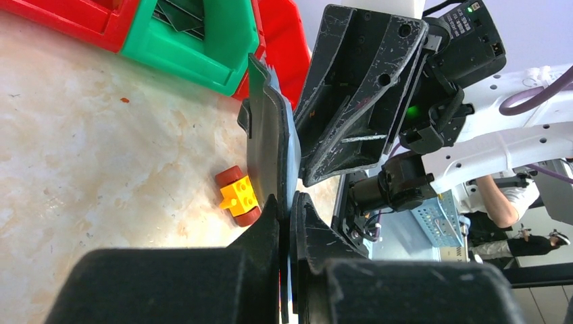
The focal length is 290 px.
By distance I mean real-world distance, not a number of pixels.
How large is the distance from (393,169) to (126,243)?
405 millimetres

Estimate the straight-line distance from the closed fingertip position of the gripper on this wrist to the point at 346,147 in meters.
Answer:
0.063

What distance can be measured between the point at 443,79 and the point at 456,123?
0.076m

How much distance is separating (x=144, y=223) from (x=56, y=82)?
4.92 inches

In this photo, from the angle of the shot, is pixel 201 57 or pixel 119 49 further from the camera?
pixel 201 57

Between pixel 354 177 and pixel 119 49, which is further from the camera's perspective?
pixel 354 177

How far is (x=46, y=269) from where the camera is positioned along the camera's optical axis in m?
0.178

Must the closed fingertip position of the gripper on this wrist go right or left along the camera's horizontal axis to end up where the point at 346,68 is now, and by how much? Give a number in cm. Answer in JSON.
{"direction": "right", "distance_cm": 3.9}

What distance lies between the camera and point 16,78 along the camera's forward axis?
0.648ft

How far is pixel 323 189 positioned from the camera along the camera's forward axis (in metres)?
0.491

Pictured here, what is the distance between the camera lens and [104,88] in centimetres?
24.5

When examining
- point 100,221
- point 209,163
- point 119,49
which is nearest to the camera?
point 100,221

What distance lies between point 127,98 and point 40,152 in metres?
0.084

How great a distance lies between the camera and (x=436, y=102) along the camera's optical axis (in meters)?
0.283

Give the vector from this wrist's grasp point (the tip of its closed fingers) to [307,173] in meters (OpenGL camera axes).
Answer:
(0.009, 0.013, -0.014)

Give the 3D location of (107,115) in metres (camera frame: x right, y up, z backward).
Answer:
(-0.152, 0.039, -0.240)

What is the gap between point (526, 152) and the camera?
15.20 inches

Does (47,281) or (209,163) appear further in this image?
(209,163)

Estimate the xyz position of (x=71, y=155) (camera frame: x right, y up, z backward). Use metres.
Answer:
(-0.159, 0.005, -0.209)

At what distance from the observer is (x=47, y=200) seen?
0.190 metres

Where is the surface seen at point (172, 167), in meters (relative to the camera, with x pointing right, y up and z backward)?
(-0.111, -0.005, -0.273)

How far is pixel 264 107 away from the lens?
14.6 cm

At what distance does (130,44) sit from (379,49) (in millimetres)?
194

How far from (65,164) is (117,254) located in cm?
22.0

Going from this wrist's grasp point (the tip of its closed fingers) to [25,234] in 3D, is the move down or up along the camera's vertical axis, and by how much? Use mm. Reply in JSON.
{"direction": "down", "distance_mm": 25}

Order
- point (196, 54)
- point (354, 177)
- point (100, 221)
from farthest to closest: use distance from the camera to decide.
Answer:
point (354, 177), point (196, 54), point (100, 221)

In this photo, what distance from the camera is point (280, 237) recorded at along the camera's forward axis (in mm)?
90
